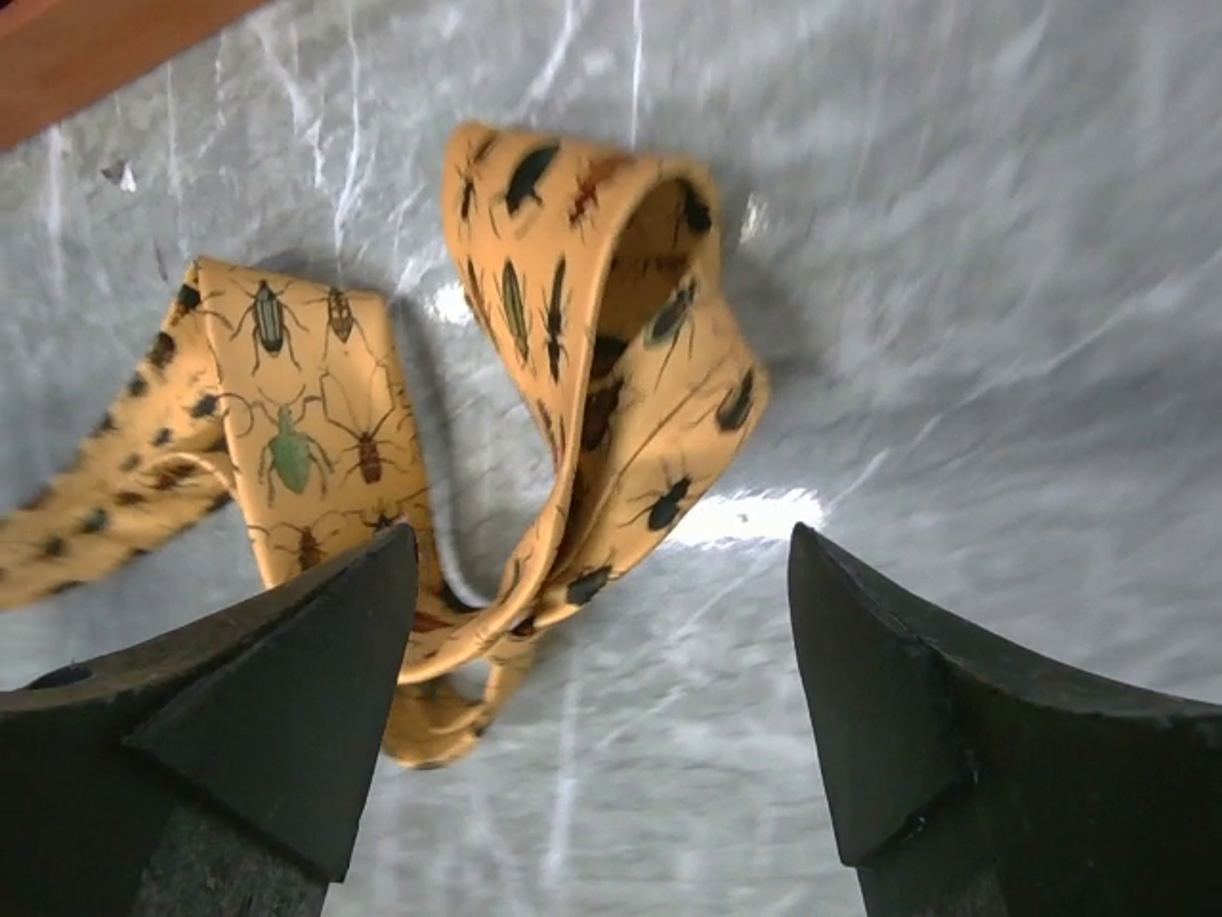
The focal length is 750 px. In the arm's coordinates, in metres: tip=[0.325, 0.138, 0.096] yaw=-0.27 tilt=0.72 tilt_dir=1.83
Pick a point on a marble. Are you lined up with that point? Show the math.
Marble: at (974, 190)
Where the gripper would land if lowered vertically: (661, 499)
Offset right in the picture: about 0.060 m
Offset up in the picture: about 0.072 m
Picture right, in the arm's axes = (cos(yaw), sin(yaw)) = (cos(-0.27), sin(-0.27)) = (0.964, -0.267)
Picture up, in the arm's axes = (-sin(yaw), cos(yaw)) = (0.267, 0.964)
Move = offset right * picture right + offset up * picture up = 0.060 * (0.964, -0.267) + 0.072 * (0.267, 0.964) = (0.077, 0.053) m
Target = tip + move = (0.325, 0.138) + (0.077, 0.053) = (0.402, 0.191) m
Distance to move = sqrt(0.077^2 + 0.053^2) = 0.093 m
Lined up (within 0.02 m)? 0.093 >= 0.02, so no
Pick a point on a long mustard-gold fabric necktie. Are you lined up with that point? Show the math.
Long mustard-gold fabric necktie: at (264, 400)
Where the gripper would land if lowered vertically: (661, 499)
Offset right in the picture: about -0.128 m
Offset up in the picture: about 0.014 m
Picture right, in the arm's axes = (cos(yaw), sin(yaw)) = (cos(-0.27), sin(-0.27)) = (0.964, -0.267)
Picture up, in the arm's axes = (-sin(yaw), cos(yaw)) = (0.267, 0.964)
Move = offset right * picture right + offset up * picture up = -0.128 * (0.964, -0.267) + 0.014 * (0.267, 0.964) = (-0.120, 0.048) m
Target = tip + move = (0.325, 0.138) + (-0.120, 0.048) = (0.205, 0.186) m
Distance to move = sqrt((-0.120)^2 + 0.048^2) = 0.129 m
Lined up (within 0.02 m)? 0.129 >= 0.02, so no
